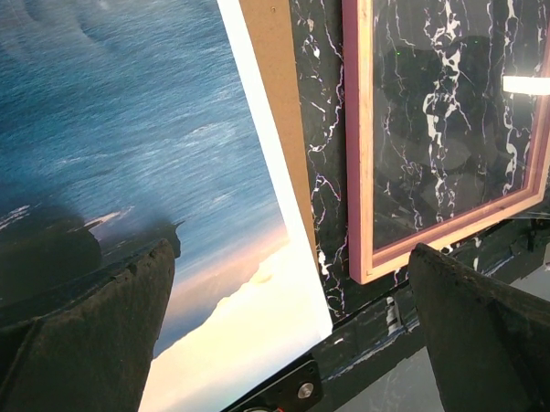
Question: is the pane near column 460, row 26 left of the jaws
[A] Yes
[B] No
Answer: [B] No

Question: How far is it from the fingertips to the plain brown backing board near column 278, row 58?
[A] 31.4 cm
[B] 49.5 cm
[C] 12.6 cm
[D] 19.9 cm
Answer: [D] 19.9 cm

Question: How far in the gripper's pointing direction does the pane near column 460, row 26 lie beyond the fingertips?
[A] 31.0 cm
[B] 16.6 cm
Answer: [A] 31.0 cm

